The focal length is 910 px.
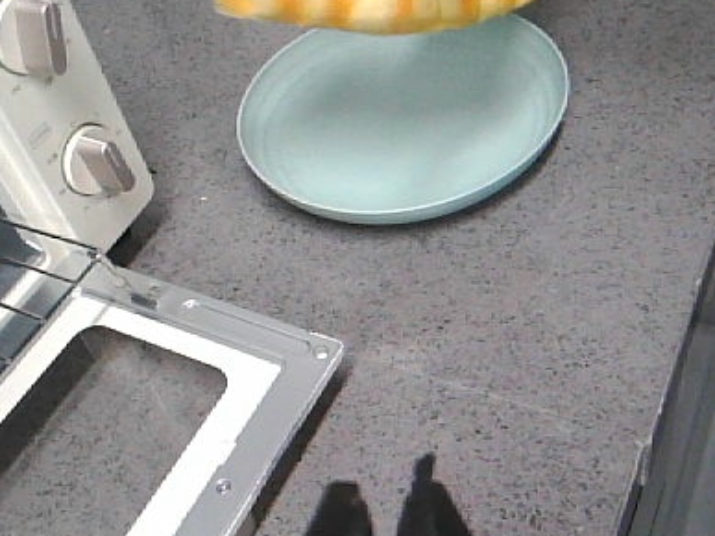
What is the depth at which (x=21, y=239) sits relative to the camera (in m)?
0.463

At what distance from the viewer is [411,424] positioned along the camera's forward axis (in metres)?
0.420

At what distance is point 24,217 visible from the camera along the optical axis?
17.59 inches

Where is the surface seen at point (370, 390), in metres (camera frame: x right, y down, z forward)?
(0.006, 0.059, 0.437)

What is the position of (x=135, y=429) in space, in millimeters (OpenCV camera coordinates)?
(-108, 79, 446)

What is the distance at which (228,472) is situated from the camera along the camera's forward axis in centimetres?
38.3

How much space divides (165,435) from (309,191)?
6.61 inches

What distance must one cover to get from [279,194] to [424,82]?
13.5 centimetres

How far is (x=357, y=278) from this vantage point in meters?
0.488

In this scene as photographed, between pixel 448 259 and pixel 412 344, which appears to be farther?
pixel 448 259

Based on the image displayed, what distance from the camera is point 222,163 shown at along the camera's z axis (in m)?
0.573

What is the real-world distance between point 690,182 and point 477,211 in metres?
0.115

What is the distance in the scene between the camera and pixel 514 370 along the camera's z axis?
430 millimetres

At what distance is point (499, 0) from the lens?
0.439 m

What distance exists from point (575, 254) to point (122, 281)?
0.760 ft

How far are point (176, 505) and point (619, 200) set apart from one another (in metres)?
0.280

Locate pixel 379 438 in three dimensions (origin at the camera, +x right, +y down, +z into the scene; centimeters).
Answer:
(1.0, 7.9, 41.8)

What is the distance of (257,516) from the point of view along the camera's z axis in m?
0.403

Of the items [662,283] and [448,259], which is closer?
[662,283]

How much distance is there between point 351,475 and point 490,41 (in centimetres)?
31.3

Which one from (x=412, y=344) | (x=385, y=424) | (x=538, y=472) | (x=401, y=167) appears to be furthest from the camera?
(x=401, y=167)

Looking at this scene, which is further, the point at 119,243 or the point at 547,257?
the point at 119,243

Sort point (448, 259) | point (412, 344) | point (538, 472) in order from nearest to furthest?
point (538, 472) < point (412, 344) < point (448, 259)
